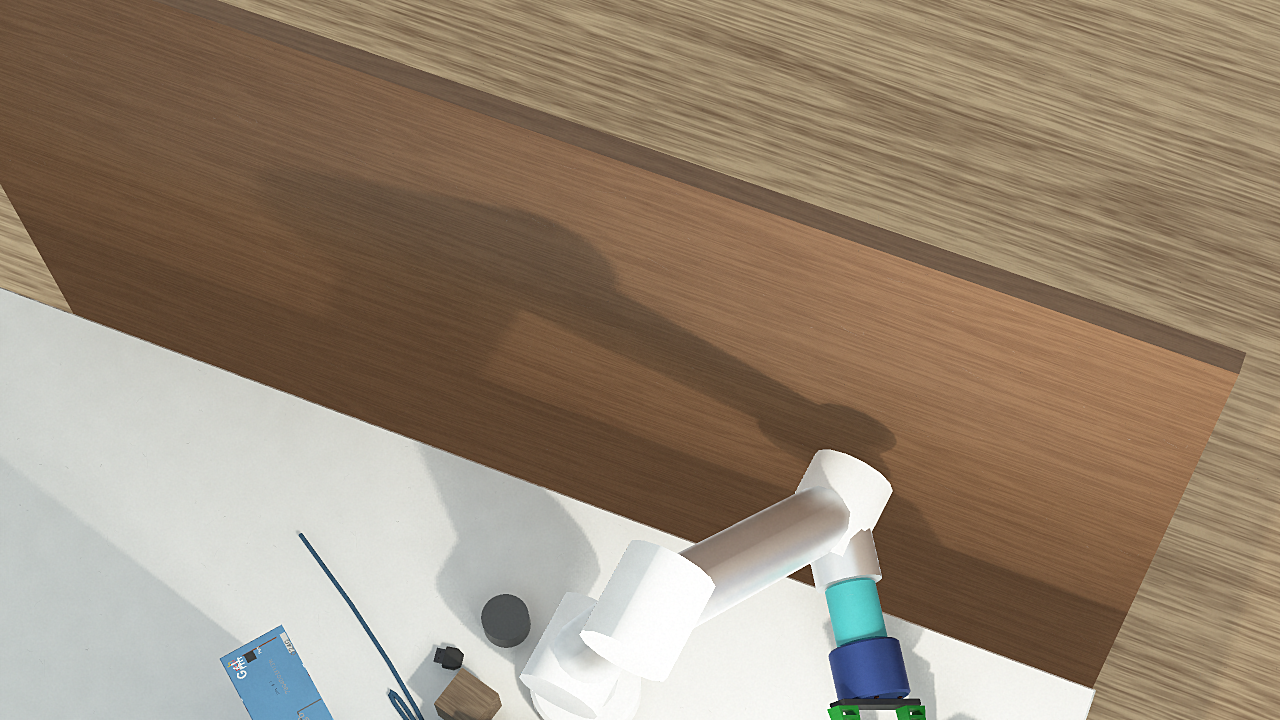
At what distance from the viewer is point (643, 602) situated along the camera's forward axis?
7.103 ft

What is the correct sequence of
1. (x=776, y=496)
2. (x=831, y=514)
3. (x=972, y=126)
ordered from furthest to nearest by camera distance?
(x=972, y=126) > (x=776, y=496) > (x=831, y=514)

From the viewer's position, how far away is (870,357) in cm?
240.8

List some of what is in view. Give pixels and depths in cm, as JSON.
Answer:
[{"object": "plug", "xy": [449, 658], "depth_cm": 256.7}, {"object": "cap", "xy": [506, 620], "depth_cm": 256.2}]

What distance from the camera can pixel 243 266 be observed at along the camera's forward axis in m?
2.838

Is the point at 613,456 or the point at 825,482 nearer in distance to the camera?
the point at 825,482

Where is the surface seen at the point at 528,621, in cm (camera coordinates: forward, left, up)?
(256.3, 10.6, -25.0)

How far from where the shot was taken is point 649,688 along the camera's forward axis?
8.398 ft

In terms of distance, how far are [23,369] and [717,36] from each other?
1.258 meters

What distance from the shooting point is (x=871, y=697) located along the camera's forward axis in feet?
7.932

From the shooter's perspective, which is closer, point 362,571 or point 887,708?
point 887,708

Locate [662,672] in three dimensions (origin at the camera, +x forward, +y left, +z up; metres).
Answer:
(2.173, -0.018, -0.253)

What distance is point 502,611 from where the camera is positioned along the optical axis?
2.566 meters

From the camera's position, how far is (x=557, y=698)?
244.4 centimetres

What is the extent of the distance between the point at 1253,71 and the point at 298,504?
5.193 feet

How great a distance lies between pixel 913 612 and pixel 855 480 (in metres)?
0.588

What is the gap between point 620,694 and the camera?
2522 mm

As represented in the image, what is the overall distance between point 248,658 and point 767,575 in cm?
45.2
